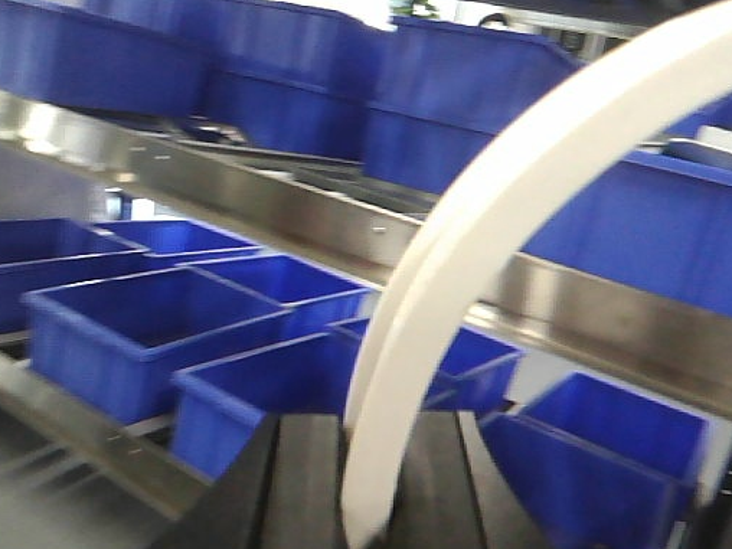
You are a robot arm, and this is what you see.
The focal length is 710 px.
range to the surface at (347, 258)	99.0 centimeters
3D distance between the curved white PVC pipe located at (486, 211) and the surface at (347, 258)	90.5 centimeters
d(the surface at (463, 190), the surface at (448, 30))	108.9 centimeters
